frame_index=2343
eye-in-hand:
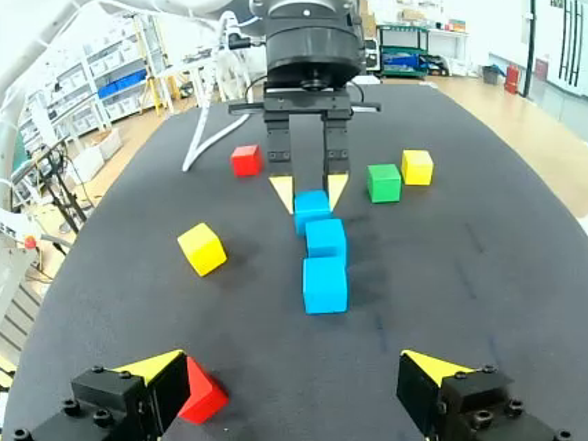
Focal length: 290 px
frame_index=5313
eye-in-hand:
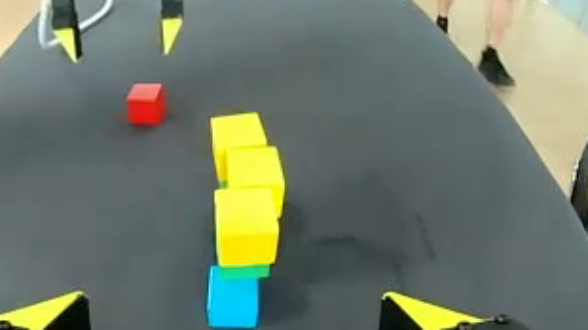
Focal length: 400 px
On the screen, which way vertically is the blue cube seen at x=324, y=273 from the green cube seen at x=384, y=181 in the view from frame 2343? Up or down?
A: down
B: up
A
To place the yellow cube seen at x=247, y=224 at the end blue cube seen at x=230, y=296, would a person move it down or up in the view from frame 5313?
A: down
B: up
A
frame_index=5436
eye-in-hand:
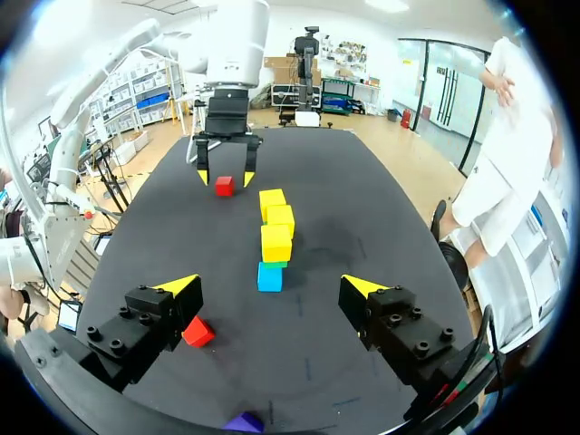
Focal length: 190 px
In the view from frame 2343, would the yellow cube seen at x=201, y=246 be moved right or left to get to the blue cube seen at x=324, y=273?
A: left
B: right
B
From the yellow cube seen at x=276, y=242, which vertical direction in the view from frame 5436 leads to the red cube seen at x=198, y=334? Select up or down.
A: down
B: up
A
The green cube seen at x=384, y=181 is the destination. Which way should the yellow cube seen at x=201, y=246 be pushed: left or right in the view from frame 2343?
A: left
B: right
B
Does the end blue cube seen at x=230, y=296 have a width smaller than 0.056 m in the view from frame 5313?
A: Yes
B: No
A
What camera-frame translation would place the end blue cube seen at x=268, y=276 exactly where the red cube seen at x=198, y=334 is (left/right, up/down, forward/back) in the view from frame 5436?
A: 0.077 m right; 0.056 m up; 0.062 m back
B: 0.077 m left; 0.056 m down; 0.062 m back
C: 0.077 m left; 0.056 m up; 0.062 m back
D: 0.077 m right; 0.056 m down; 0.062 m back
B
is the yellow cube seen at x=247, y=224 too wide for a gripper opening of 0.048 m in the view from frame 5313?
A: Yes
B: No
B
